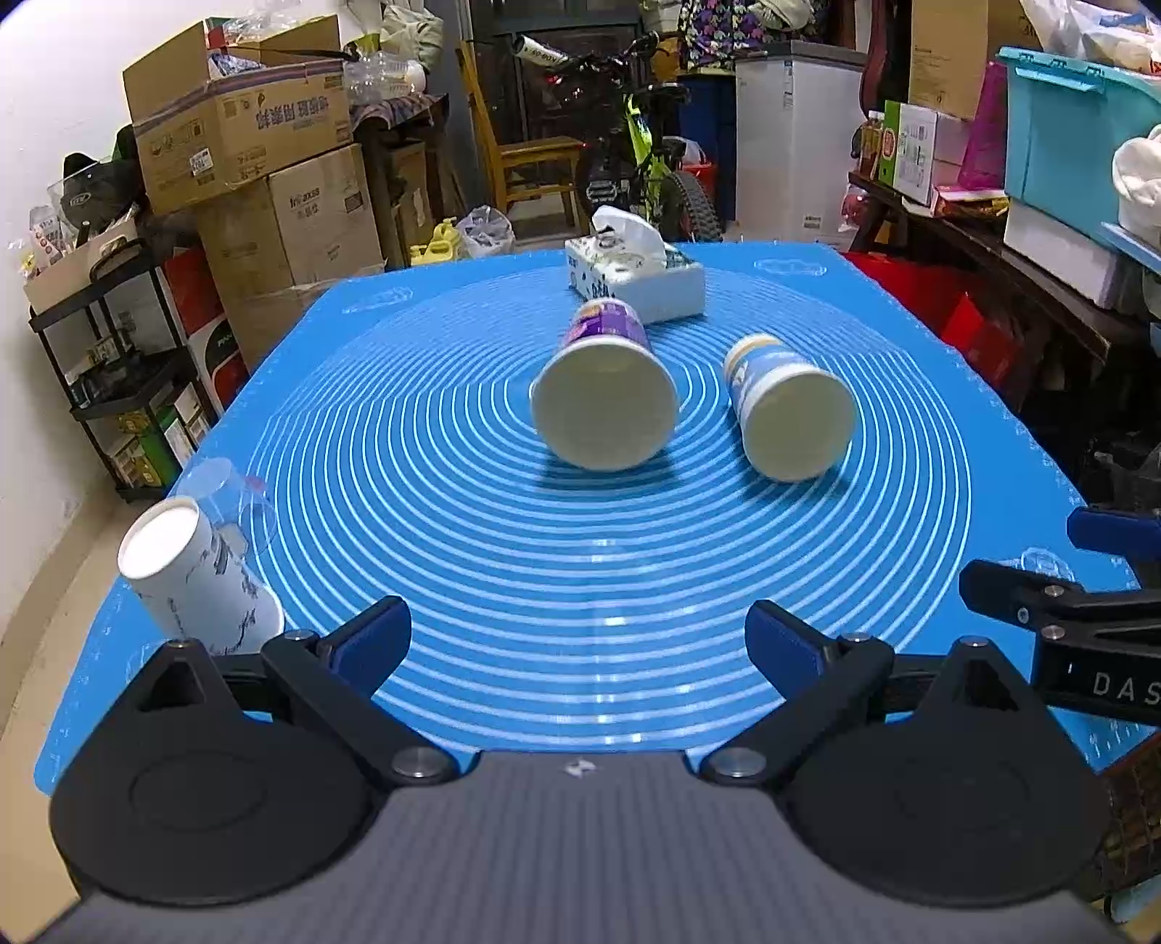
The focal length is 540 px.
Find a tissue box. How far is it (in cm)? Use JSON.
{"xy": [634, 277], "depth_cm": 42.5}
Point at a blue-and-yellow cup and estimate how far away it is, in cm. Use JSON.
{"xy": [788, 418], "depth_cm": 27.4}
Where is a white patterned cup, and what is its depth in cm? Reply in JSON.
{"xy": [197, 582], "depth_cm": 18.7}
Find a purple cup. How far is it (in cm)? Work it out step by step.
Position in the image: (604, 404)
Edge pixels: (553, 355), (673, 431)
Apparent span = √((673 - 553)² + (431 - 355)²) = 142 px
Real span ≈ 7.9 cm
Distance from the camera = focal length · real span / apparent span = 540 · 7.9 / 142 = 30.0 cm
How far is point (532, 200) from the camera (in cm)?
252.1
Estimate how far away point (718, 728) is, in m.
0.194
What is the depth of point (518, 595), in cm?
25.4
